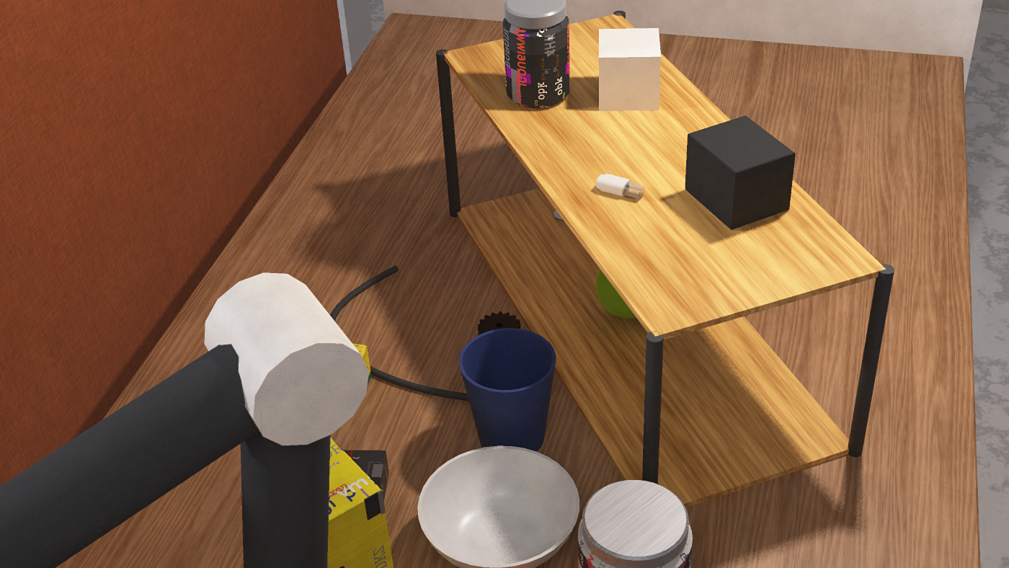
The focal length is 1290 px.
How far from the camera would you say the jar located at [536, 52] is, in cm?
Approx. 120.6cm

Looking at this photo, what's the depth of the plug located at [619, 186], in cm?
Approx. 111.7cm

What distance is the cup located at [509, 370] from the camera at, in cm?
Approx. 118.2cm

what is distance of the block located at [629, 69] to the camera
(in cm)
Approx. 121.1cm

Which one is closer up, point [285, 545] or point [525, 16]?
Point [285, 545]

